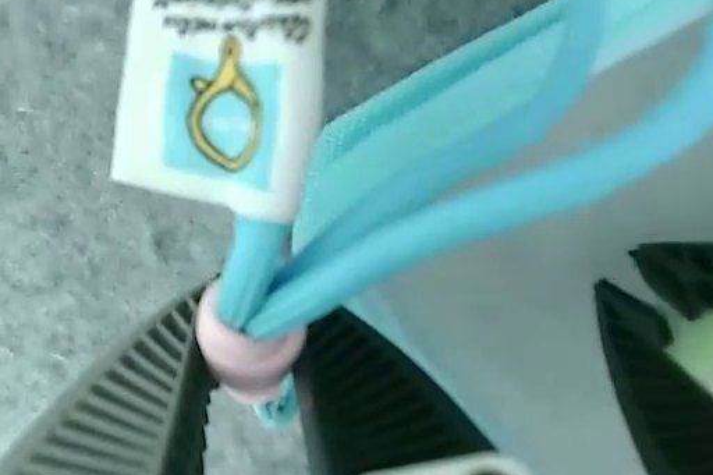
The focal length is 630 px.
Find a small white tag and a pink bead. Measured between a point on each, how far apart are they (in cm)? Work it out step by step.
Small white tag: pixel (219, 121), depth ≈ 8.6 cm
Pink bead: pixel (249, 367), depth ≈ 10.4 cm
Gap in the image plane ≈ 3.8 cm
Depth gap = 10.4 − 8.6 = 1.8 cm
Straight-line distance = √(gap in the image plane² + depth gap²) = √(3.8² + 1.8²) = 4.2 cm
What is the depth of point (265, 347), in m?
0.10
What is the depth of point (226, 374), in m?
0.11
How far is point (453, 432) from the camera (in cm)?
8.7
